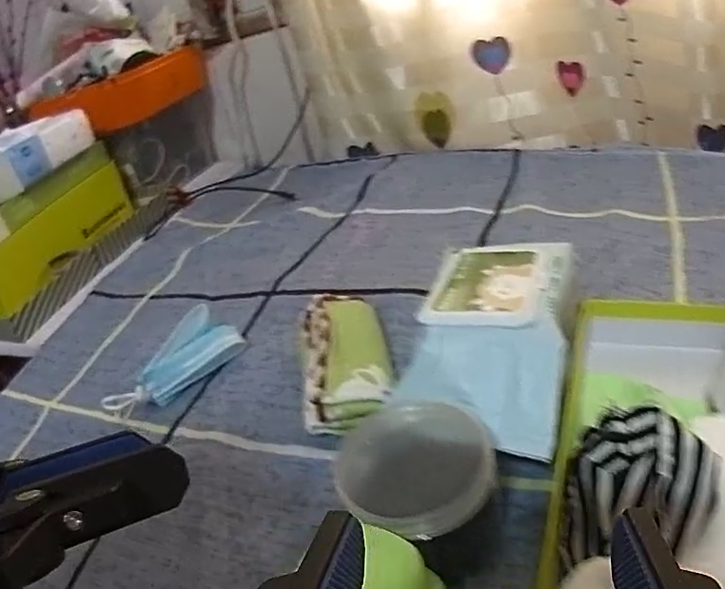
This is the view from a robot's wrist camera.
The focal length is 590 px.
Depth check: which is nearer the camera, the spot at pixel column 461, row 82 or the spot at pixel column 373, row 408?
spot at pixel column 373, row 408
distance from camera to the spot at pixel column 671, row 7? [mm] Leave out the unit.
560
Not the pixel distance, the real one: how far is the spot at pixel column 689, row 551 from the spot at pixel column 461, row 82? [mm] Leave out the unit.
602
